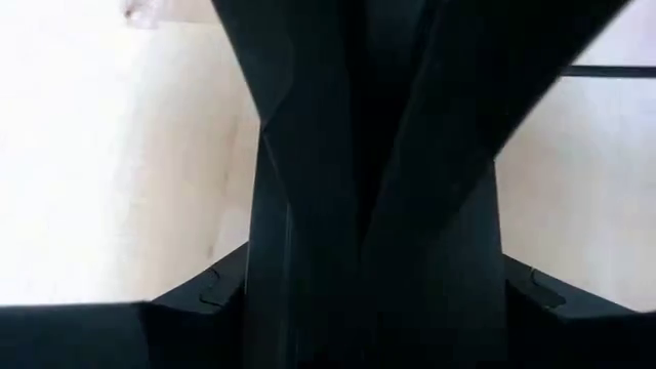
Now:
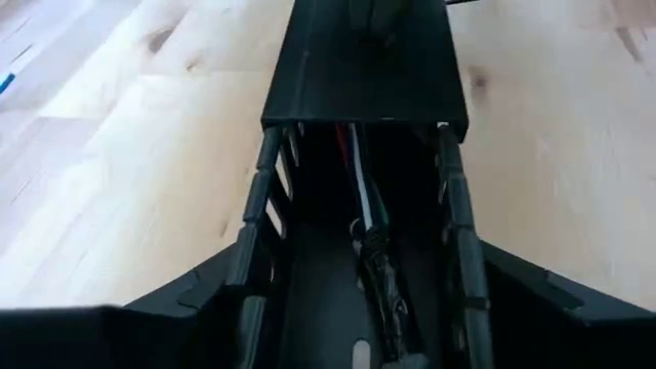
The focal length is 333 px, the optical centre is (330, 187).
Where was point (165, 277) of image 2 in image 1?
hidden
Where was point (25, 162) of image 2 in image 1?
out of view
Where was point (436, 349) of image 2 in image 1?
out of view
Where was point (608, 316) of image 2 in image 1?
on the gripper
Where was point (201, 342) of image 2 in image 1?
on the gripper
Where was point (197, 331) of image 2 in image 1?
on the gripper
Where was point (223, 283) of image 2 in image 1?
on the gripper
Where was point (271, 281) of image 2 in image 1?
on the gripper
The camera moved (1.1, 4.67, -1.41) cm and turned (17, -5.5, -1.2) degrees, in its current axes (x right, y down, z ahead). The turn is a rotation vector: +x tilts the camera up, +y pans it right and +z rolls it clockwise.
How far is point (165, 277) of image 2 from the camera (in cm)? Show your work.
In image 1: hidden, so can't triangulate
Estimated depth: about 11.6 cm
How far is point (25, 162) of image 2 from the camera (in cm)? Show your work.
In image 1: out of view, so can't triangulate
Estimated depth: about 15.4 cm
